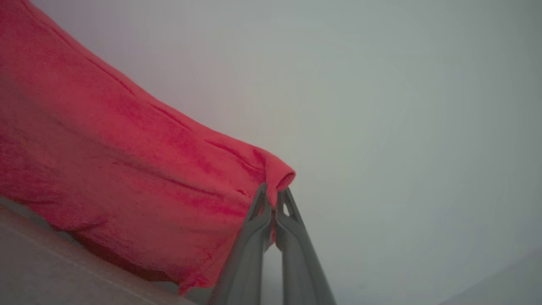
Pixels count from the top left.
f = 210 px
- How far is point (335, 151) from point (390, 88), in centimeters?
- 6.0 cm
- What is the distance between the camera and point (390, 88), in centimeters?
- 14.4 cm
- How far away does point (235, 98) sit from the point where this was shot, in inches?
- 6.6 in
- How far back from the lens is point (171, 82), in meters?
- 0.174 m
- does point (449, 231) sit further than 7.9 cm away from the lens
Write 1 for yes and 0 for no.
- 1
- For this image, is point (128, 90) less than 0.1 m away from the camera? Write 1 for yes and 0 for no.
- 0
